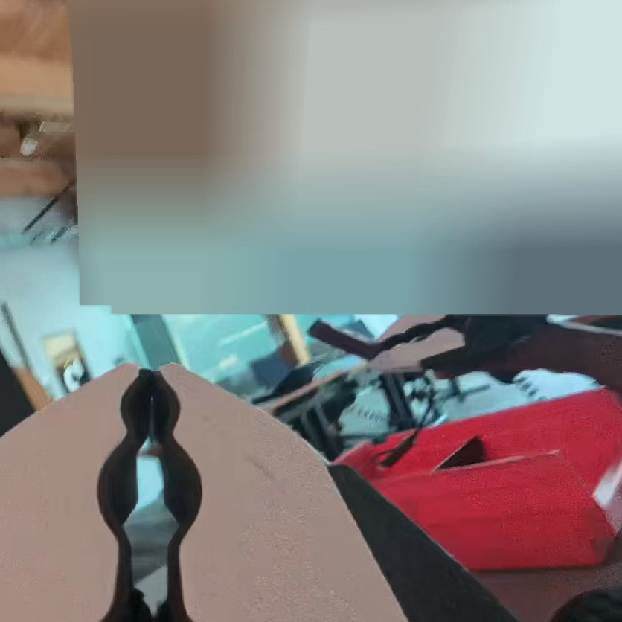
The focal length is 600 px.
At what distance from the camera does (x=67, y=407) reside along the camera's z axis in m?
0.099

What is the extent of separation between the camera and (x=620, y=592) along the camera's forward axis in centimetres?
44.1

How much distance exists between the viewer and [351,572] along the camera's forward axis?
7.6 centimetres

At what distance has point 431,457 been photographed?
79.3 centimetres

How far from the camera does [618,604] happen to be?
1.405ft
